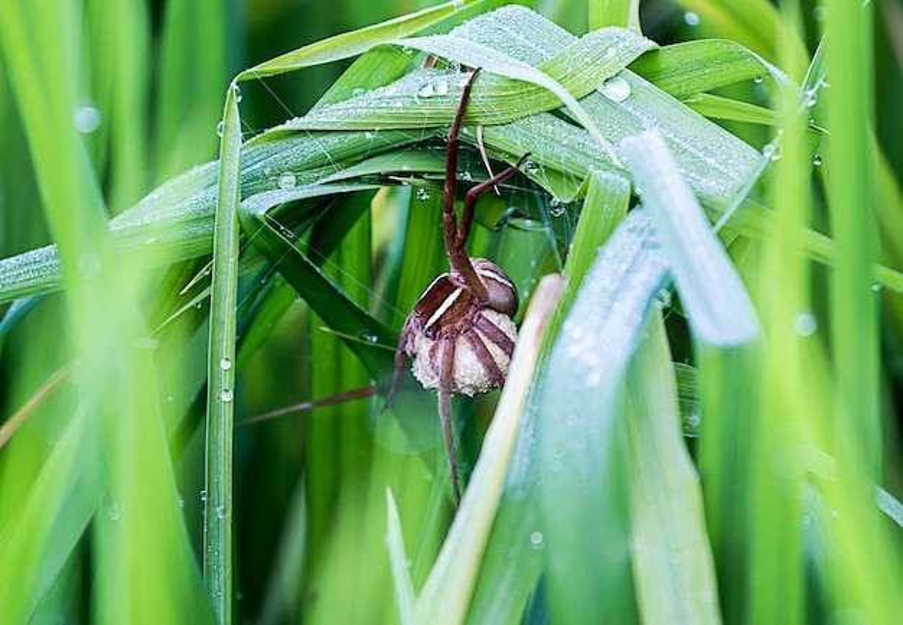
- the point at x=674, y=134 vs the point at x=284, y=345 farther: point at x=284, y=345
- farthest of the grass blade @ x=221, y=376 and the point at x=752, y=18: point at x=752, y=18
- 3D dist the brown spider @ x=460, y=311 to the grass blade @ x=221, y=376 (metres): 0.03
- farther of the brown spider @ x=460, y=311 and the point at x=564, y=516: brown spider @ x=460, y=311
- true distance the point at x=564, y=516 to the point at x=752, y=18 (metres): 0.10
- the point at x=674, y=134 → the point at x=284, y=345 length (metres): 0.08
